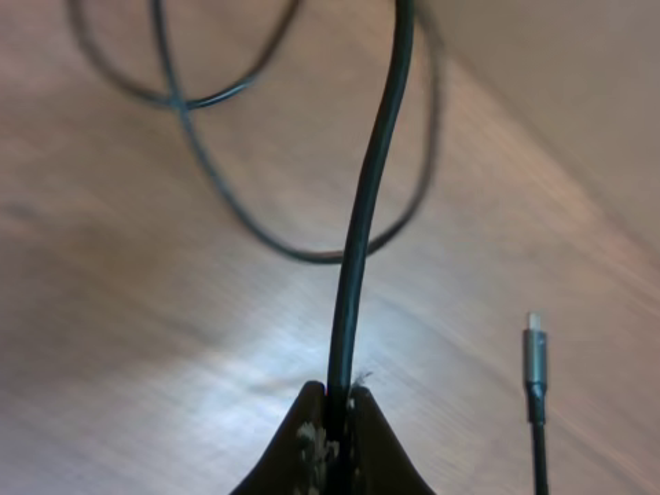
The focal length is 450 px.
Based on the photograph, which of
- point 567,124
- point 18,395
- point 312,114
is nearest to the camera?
point 18,395

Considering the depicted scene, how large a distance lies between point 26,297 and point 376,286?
7.69 inches

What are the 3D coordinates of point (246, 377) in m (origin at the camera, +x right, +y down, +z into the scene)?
(-0.048, 0.076, 0.262)

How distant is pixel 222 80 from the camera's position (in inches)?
10.72

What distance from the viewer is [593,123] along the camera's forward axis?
297 mm

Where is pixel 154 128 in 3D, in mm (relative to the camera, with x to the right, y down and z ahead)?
(-100, -68, 259)

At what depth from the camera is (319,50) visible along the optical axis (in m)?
0.292

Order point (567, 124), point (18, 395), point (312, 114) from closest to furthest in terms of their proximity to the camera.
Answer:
point (18, 395)
point (312, 114)
point (567, 124)

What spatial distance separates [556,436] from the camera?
325mm

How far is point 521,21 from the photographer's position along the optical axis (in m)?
0.267

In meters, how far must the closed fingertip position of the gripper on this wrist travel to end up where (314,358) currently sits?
0.184

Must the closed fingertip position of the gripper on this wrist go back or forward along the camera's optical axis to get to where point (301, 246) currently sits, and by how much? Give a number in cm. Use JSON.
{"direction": "forward", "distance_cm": 18.4}

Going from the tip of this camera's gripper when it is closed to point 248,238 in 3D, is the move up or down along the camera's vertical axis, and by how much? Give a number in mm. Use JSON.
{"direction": "up", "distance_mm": 39}

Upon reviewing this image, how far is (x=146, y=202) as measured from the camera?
0.834 feet

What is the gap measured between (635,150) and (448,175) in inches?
4.96

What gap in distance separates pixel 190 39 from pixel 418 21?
0.155 m

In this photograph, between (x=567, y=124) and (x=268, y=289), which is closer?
(x=268, y=289)

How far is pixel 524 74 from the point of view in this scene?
0.982 feet

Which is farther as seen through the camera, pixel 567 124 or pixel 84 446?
pixel 567 124

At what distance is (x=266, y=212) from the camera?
274 millimetres

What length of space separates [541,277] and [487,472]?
0.146 meters

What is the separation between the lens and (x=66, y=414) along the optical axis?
235mm

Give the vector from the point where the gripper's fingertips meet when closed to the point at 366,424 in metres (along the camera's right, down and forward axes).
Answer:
(0.004, -0.005, -0.022)

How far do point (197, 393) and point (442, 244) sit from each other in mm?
183

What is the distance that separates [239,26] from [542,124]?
223 mm

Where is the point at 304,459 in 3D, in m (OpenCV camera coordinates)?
(-0.004, 0.030, 0.063)

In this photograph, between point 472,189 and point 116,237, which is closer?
point 116,237
